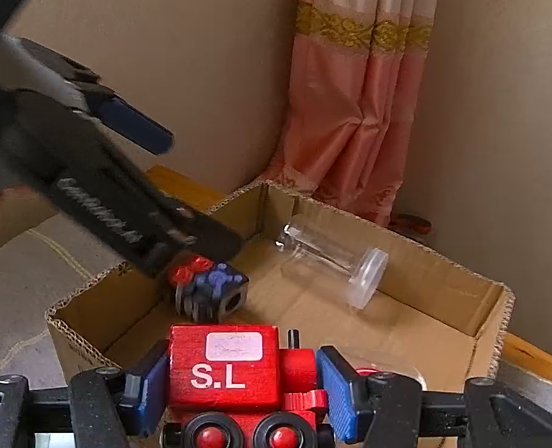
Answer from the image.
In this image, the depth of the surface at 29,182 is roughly 133 mm.
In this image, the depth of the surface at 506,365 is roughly 367 mm.
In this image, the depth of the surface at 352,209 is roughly 874 mm.
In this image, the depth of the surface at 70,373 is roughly 263 mm.
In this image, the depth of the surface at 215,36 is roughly 639 mm.
